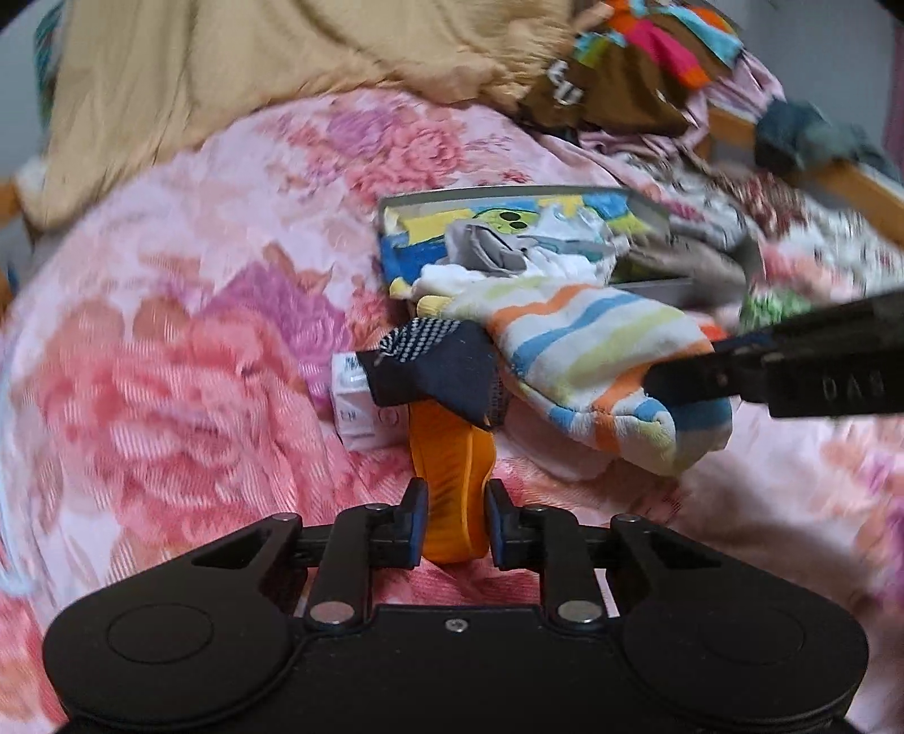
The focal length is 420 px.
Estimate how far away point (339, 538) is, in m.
0.09
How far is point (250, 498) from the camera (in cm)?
14.7
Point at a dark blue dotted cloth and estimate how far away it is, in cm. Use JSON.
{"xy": [447, 367], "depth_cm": 18.0}
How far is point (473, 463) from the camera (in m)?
0.16
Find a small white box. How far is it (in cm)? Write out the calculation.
Location: (356, 407)
Opposite edges: (361, 365), (375, 449)
Span in pixels = sqrt((375 - 361)^2 + (449 - 365)^2) = 85 px
Real span: about 4.6 cm
Depth = focal length * real span / span in pixels = 420 * 4.6 / 85 = 22.7 cm
